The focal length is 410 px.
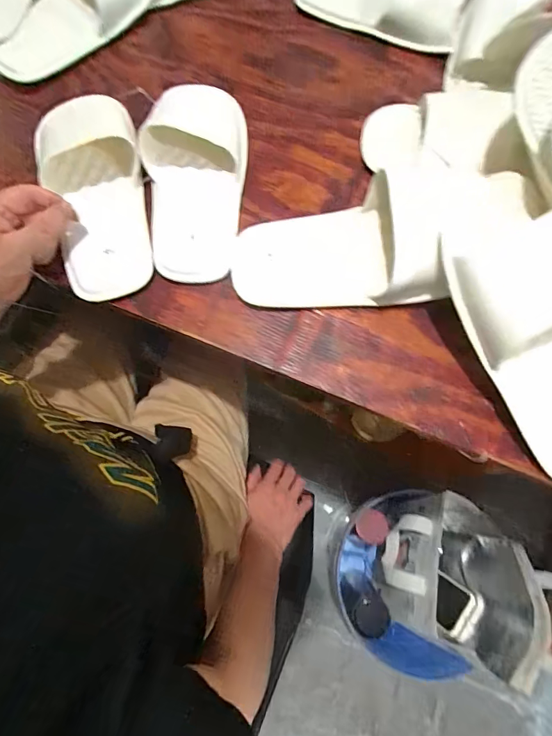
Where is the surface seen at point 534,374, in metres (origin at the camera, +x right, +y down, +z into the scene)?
(0.210, 0.005, 0.329)

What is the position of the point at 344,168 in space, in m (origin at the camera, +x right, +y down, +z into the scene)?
(0.072, -0.212, 0.428)

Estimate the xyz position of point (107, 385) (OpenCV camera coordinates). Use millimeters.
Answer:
(-239, 25, 573)

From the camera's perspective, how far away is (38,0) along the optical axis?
0.497 metres

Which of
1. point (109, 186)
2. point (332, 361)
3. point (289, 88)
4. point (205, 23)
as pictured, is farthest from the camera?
point (205, 23)

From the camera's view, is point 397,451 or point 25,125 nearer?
point 25,125

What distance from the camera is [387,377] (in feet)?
1.189

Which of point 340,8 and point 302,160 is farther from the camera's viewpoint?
point 340,8

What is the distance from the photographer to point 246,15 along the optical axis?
1.676 ft

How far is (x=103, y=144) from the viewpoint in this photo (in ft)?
1.376

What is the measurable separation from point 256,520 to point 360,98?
530 mm

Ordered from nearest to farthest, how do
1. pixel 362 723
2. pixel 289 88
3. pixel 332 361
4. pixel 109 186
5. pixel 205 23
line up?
pixel 332 361
pixel 109 186
pixel 289 88
pixel 205 23
pixel 362 723

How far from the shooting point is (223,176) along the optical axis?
41.2 centimetres

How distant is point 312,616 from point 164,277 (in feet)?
2.715

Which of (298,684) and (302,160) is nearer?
(302,160)

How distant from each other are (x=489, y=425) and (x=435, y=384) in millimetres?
55

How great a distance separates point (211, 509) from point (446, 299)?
0.323 m

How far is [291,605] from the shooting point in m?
0.608

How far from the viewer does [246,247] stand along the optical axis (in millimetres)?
389

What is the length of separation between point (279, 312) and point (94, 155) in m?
0.261

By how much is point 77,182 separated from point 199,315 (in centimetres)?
20.1

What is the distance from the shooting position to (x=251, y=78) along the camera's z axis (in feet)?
1.518

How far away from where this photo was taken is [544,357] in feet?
1.079
